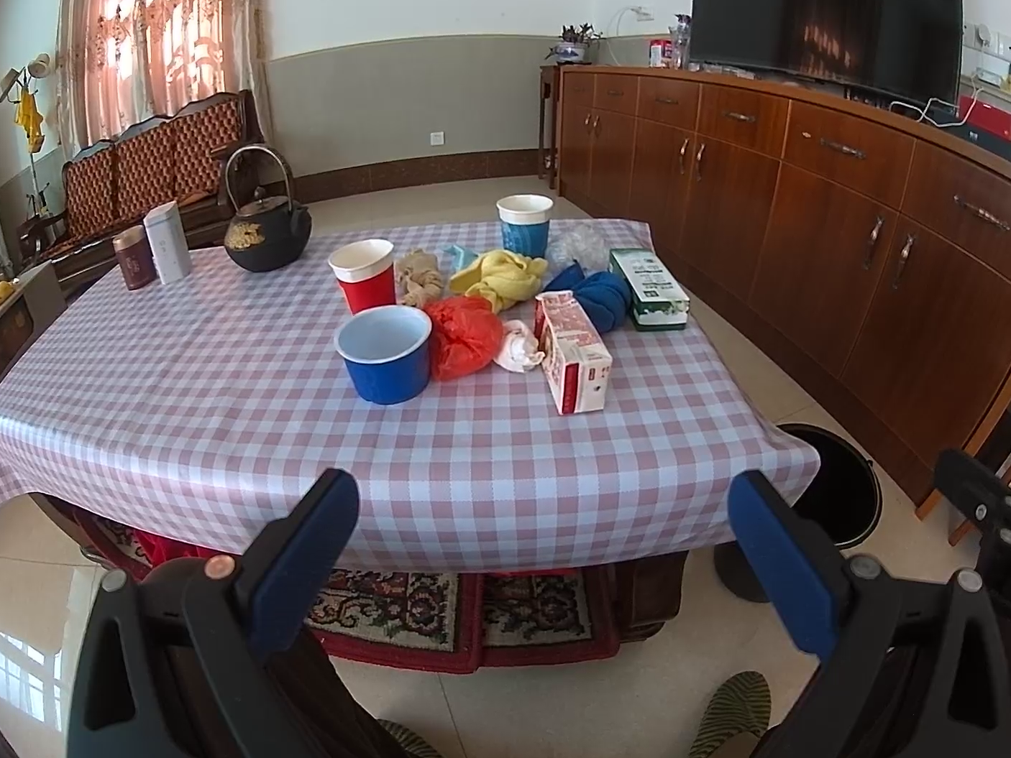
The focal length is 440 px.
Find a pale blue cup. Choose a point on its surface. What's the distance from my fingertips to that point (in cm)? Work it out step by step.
Where the fingertips would meet: pixel (537, 460), depth ≈ 13.1 cm
Pale blue cup: pixel (525, 215), depth ≈ 50.1 cm
Forward = object depth − fingertip depth = 50.1 − 13.1 = 37.0 cm
Right of the fingertips ≈ -1.5 cm
Down from the fingertips ≈ -18.9 cm
Total distance = √(forward² + right² + down²) = √(37.0² + (-1.5)² + (-18.9)²) = 41.6 cm
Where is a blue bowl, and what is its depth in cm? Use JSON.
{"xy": [381, 345], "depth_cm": 37.3}
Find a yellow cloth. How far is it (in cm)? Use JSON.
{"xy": [505, 276], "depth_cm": 45.3}
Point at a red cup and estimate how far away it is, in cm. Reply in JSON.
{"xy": [362, 267], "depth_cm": 38.7}
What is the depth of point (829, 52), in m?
0.902
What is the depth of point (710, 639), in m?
0.557
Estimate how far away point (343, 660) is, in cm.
51.1
